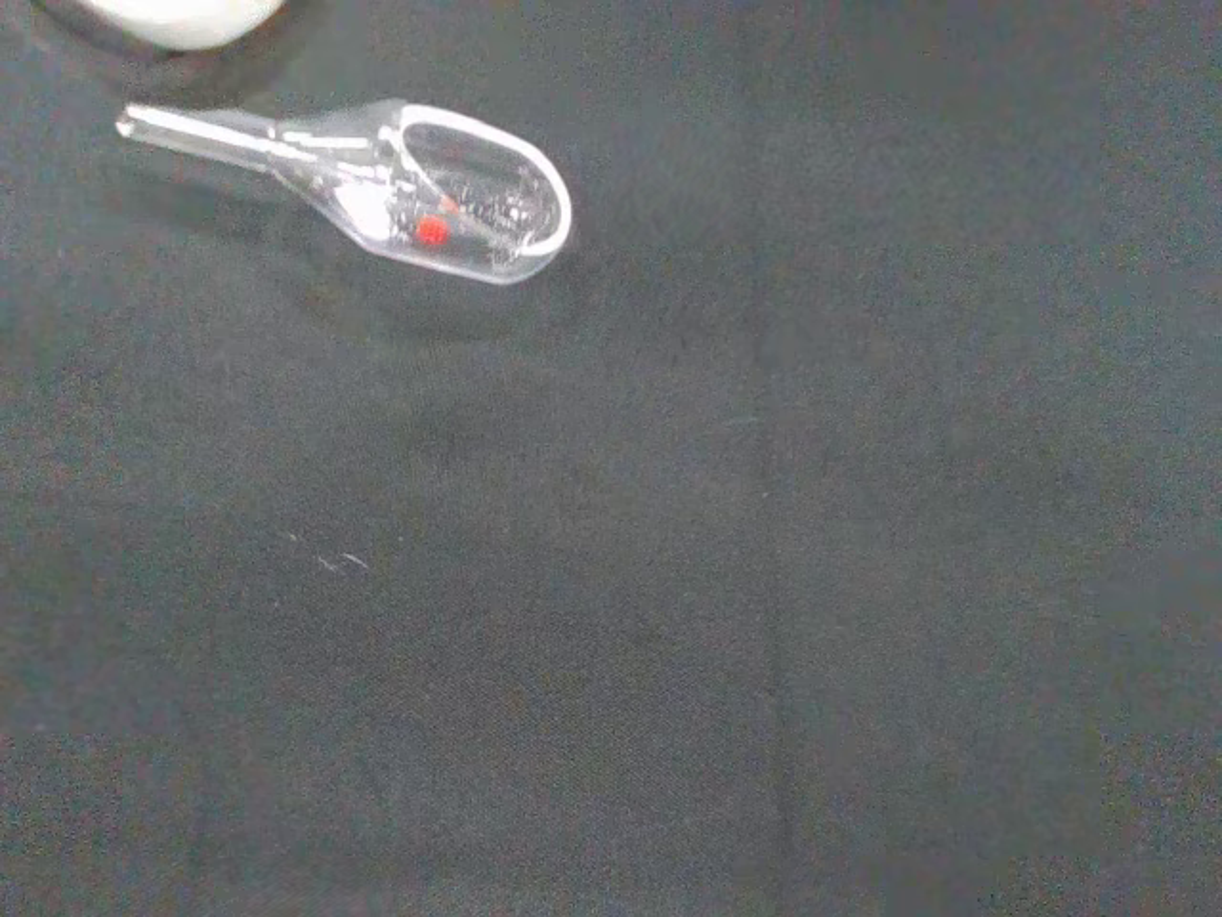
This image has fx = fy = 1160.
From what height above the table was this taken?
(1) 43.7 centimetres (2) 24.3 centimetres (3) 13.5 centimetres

2

